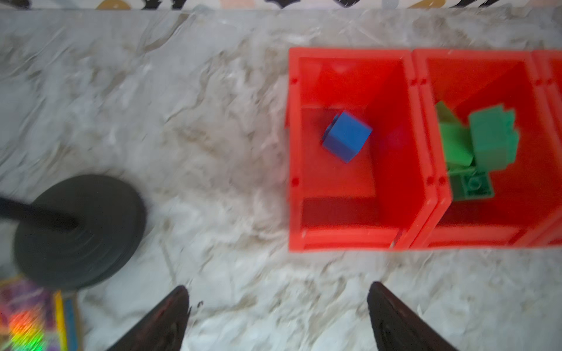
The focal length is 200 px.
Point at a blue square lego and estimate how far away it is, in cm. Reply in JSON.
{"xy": [346, 134], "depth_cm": 21.7}
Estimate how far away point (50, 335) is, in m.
0.185
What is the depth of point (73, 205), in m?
0.201
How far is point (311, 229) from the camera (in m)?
0.186
